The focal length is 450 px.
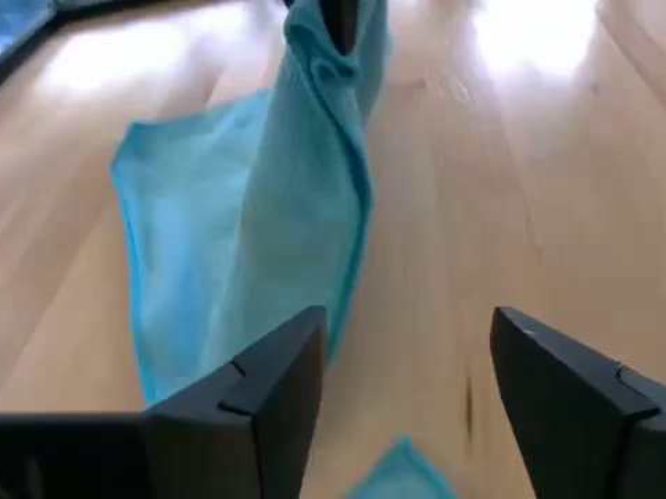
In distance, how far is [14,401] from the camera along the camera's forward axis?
0.246 meters

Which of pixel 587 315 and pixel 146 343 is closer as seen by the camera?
pixel 587 315

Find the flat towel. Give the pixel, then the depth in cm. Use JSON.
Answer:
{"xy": [403, 466], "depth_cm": 17.0}

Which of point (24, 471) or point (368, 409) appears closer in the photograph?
point (24, 471)

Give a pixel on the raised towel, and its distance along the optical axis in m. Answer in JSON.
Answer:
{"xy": [319, 167], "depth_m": 0.167}

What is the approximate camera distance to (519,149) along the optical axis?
0.265 m

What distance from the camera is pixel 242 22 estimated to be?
515 mm

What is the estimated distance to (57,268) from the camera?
310 mm

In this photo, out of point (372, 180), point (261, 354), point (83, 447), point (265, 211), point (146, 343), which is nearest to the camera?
point (83, 447)

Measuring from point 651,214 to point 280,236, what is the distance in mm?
182

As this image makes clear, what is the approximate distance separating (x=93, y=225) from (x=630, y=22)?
42.3cm

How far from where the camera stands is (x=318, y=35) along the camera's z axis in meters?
0.136

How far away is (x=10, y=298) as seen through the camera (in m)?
0.303

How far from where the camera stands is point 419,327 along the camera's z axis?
0.206 metres

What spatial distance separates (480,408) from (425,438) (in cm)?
2.5

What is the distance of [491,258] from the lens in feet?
0.721

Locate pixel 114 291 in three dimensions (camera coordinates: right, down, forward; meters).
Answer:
(-0.130, 0.025, 0.280)

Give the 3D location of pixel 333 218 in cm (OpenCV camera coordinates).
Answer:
(0.1, -1.2, 17.4)

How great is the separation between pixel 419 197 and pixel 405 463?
0.483ft
